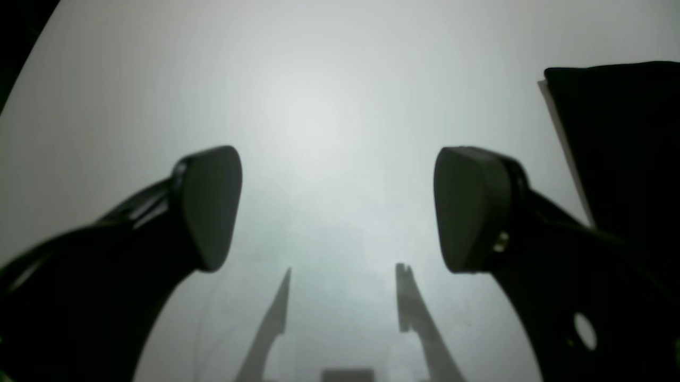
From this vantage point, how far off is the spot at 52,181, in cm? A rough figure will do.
33 centimeters.
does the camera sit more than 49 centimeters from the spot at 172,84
No.
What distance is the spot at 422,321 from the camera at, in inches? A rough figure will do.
8 inches.
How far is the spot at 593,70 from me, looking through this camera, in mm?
244 millimeters.
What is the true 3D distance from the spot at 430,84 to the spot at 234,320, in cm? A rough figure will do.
27 centimeters.
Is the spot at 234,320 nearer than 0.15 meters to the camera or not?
No.
